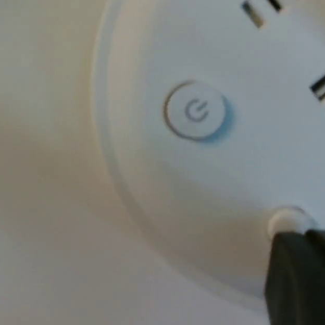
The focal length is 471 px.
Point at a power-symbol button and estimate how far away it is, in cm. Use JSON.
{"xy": [196, 110], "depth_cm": 13.4}
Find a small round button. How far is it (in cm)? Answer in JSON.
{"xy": [287, 219], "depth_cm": 13.6}
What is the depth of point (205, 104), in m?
0.133
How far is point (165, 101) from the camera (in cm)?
13.5
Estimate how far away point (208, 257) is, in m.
0.144
